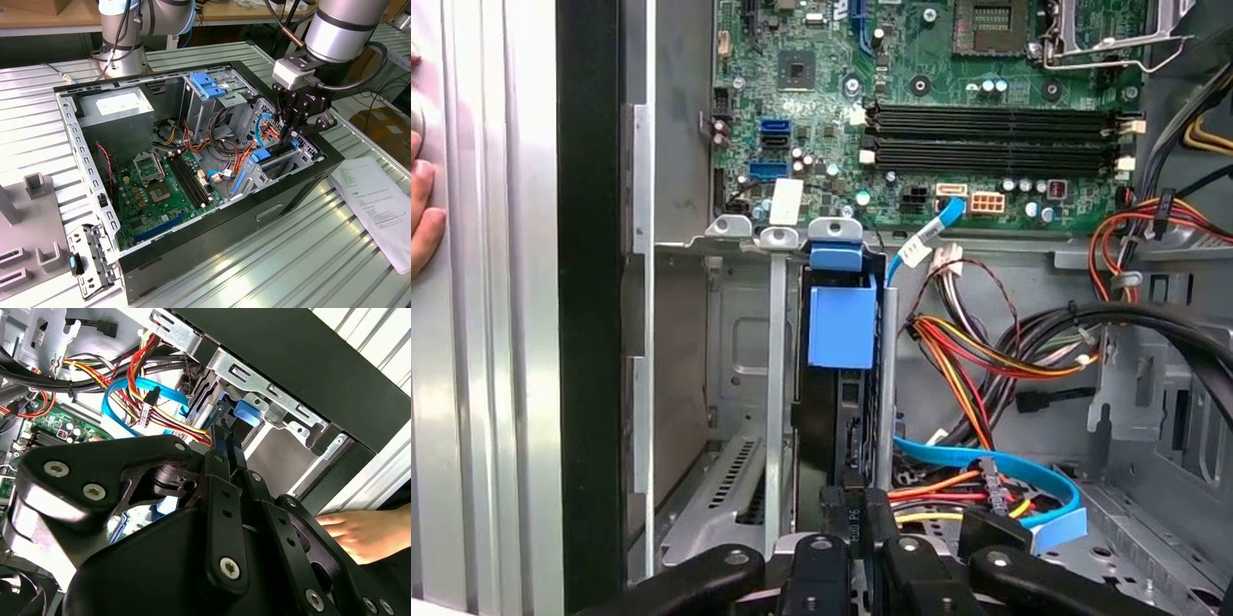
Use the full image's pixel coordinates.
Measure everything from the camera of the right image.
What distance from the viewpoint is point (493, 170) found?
12.68 inches

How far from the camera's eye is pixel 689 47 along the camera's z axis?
25.8cm

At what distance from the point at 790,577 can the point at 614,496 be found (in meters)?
0.08

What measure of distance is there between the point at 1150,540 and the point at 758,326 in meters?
0.23

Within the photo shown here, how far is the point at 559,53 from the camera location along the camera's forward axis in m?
0.14

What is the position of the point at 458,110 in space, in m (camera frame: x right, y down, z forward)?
(-0.232, -0.130, 0.320)

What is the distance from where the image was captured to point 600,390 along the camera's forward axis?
15.2cm

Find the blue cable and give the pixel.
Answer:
(1025, 470)

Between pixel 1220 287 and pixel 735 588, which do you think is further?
pixel 1220 287

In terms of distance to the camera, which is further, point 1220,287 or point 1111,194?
point 1111,194

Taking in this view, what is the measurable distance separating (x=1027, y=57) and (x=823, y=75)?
0.12 meters

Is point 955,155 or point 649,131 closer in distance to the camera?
point 649,131

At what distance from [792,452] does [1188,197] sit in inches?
11.15

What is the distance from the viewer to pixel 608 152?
0.15 meters

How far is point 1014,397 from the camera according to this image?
1.041 feet

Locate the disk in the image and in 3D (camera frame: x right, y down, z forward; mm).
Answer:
(841,385), at (7, 23, 169)

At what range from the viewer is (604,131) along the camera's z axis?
0.476 feet

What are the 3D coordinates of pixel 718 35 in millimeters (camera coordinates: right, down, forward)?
(-59, -160, 289)

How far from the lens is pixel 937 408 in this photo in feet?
1.05
